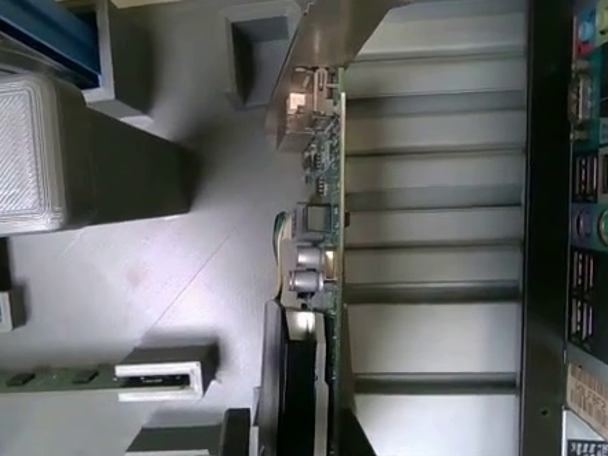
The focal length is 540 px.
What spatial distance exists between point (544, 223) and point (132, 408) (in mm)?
188

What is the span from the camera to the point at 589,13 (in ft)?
0.65

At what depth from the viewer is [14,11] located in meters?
0.14

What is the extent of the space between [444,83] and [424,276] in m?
0.08

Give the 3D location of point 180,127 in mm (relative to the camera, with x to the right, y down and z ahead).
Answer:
(-53, -43, 229)

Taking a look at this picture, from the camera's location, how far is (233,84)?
19.0 centimetres

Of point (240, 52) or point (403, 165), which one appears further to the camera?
point (403, 165)

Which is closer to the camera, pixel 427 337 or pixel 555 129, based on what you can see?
pixel 555 129

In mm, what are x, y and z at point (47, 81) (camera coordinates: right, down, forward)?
(-45, -26, 90)

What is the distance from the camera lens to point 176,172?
0.695 feet

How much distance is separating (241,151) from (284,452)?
136mm

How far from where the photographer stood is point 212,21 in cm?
22.7

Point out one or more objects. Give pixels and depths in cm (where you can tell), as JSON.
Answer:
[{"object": "silver end bracket", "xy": [341, 13]}, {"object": "grey parts tray", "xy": [156, 260], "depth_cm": 23.2}, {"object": "memory stick", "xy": [32, 378], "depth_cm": 22.5}, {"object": "gpu", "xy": [319, 302], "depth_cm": 13.4}]

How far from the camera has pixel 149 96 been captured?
22.7 centimetres

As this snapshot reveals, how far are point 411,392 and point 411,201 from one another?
0.271 ft

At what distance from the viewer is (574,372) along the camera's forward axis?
0.21 meters

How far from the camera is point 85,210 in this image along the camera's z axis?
100 millimetres
